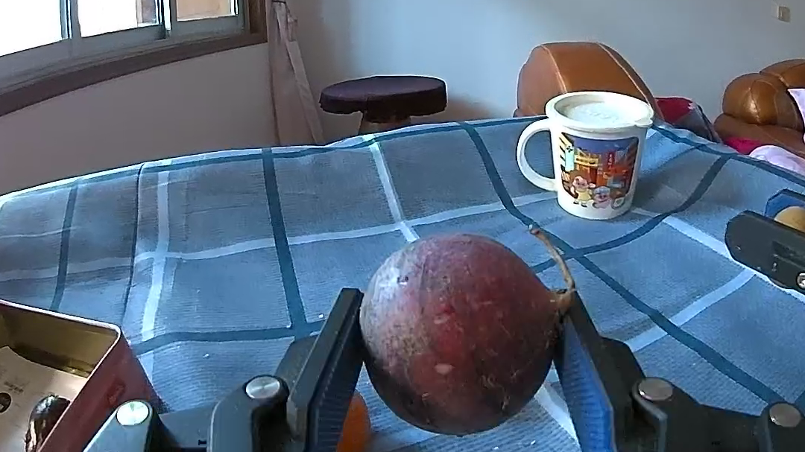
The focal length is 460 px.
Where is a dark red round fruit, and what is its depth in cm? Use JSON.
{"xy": [459, 332], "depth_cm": 9.0}
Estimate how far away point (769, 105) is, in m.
1.948
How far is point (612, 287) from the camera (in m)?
0.302
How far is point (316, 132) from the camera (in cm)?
246.9
